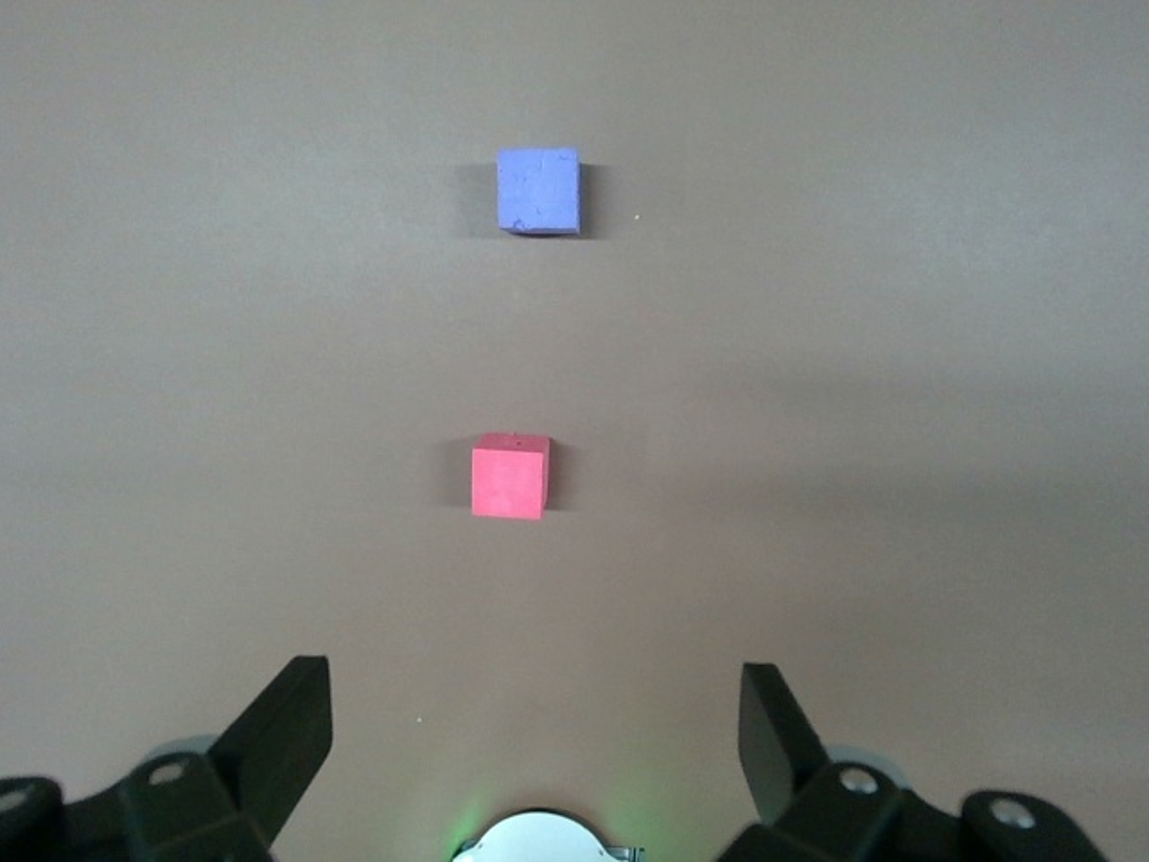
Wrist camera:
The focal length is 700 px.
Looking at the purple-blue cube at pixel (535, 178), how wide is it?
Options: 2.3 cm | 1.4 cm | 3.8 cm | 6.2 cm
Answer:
6.2 cm
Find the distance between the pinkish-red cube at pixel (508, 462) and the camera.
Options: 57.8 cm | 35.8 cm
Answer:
57.8 cm
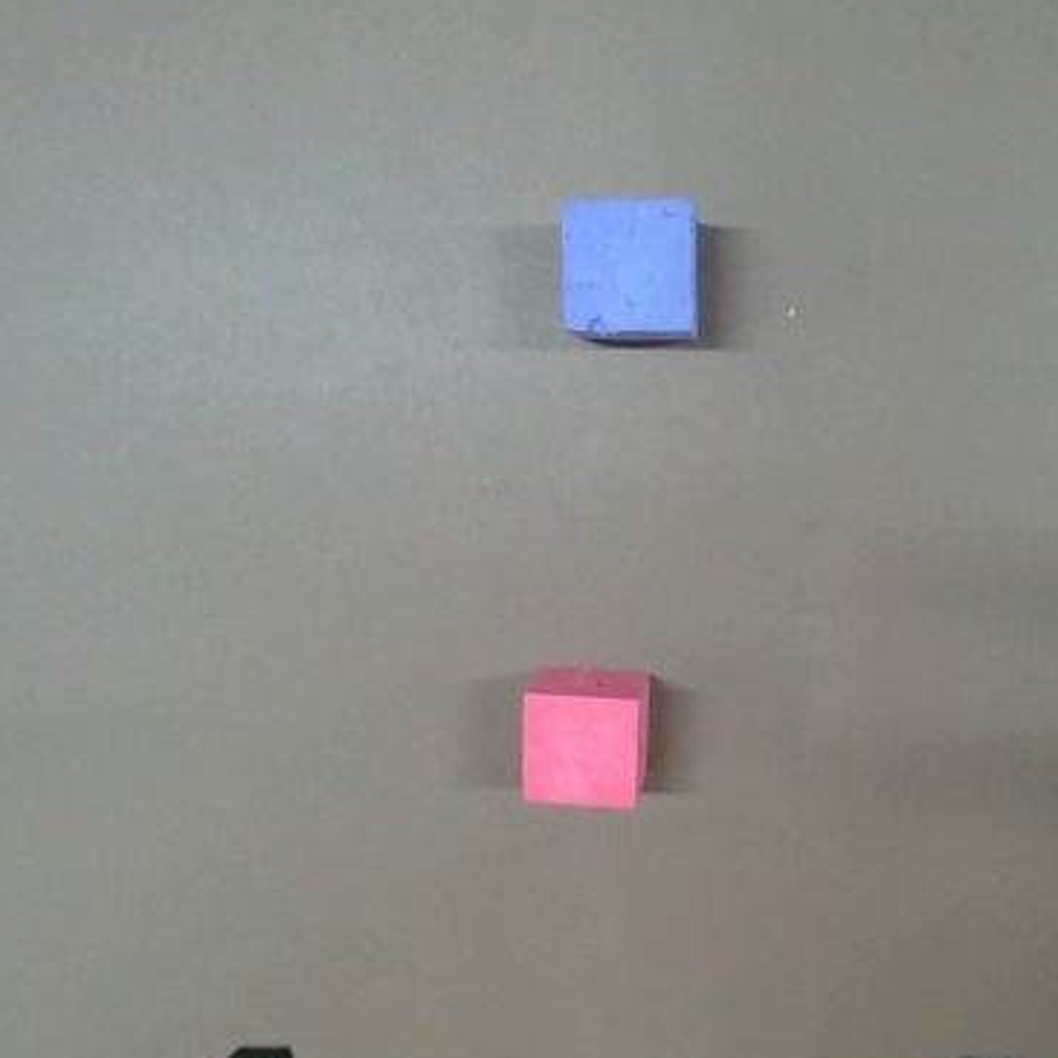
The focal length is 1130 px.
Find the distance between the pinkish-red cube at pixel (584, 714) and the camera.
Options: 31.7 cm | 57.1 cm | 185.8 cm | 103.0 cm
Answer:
57.1 cm
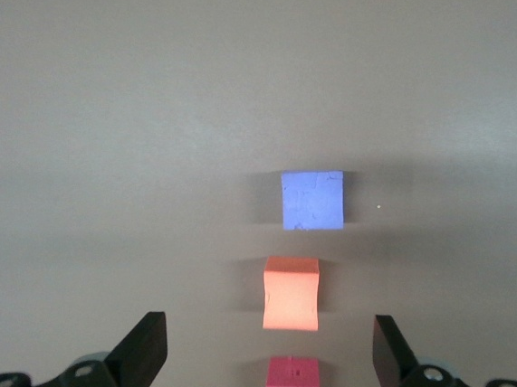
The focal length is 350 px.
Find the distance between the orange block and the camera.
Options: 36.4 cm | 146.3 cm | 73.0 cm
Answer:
36.4 cm
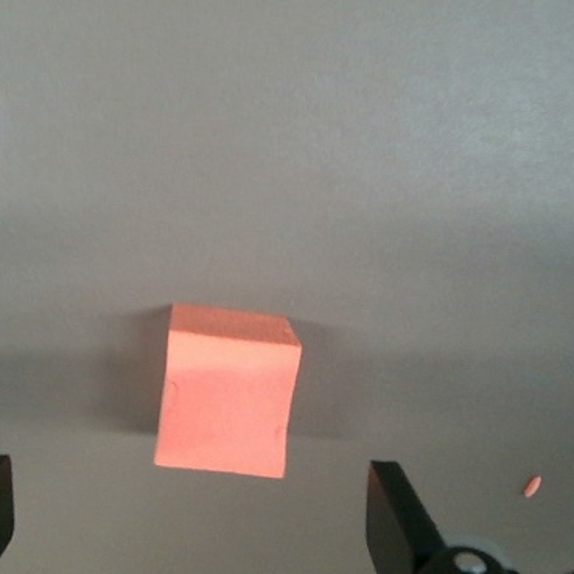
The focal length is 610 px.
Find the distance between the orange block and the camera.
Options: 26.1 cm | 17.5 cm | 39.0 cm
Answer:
26.1 cm
